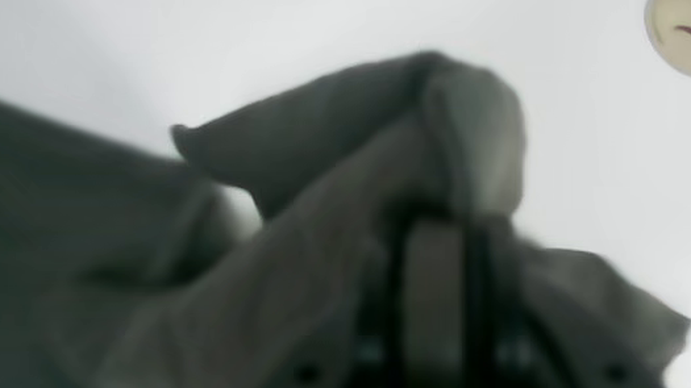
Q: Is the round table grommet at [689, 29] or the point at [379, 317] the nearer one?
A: the point at [379, 317]
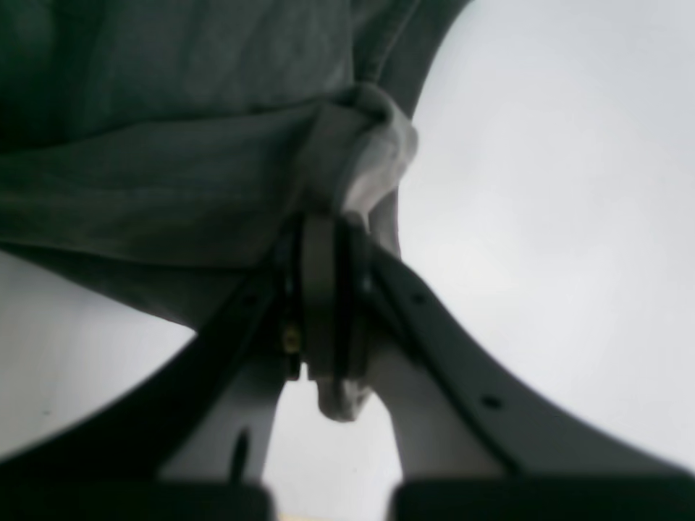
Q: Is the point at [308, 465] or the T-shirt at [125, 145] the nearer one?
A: the T-shirt at [125, 145]
